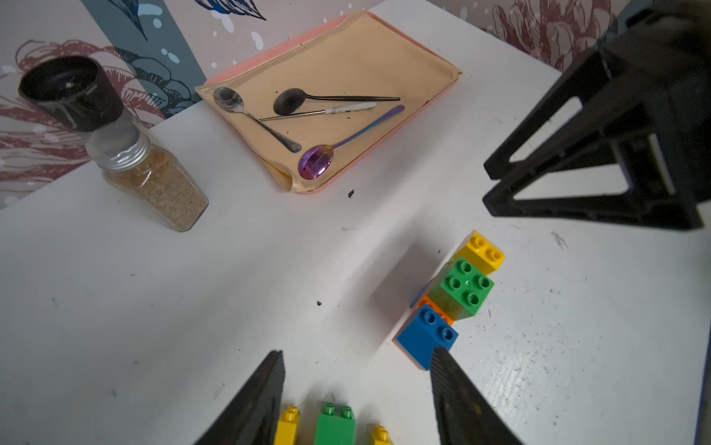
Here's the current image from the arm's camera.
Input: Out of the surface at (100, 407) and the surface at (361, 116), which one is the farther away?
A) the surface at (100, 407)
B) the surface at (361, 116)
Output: B
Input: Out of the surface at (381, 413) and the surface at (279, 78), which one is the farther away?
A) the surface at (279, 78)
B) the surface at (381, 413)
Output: A
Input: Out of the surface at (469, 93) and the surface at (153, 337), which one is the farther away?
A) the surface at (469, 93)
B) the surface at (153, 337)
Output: A
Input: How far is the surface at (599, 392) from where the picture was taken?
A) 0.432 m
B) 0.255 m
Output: B
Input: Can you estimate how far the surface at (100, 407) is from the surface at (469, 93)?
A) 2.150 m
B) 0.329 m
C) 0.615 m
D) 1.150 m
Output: C
